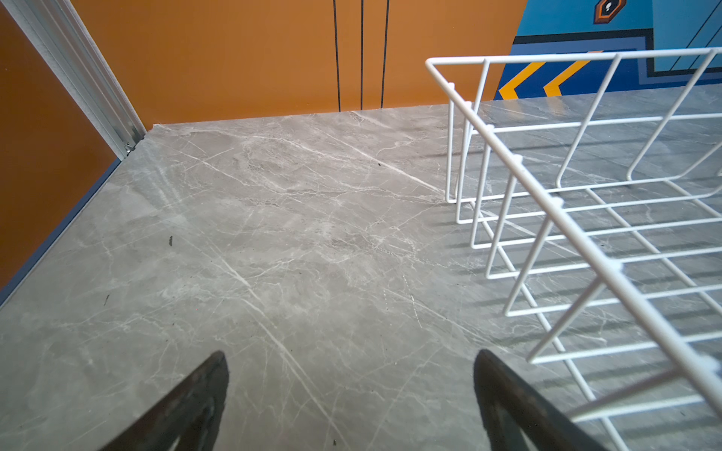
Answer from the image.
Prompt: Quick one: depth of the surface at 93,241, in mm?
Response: It's 237 millimetres away.

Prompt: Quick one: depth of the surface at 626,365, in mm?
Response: It's 159 millimetres away.

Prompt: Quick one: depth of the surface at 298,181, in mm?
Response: It's 289 millimetres away.

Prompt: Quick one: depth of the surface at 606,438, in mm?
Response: It's 136 millimetres away.

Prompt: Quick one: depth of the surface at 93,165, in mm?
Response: It's 338 millimetres away.

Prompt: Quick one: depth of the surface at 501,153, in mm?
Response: It's 110 millimetres away.

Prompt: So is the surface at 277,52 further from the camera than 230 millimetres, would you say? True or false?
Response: True.

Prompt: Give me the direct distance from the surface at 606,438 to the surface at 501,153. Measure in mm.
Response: They're about 157 millimetres apart.

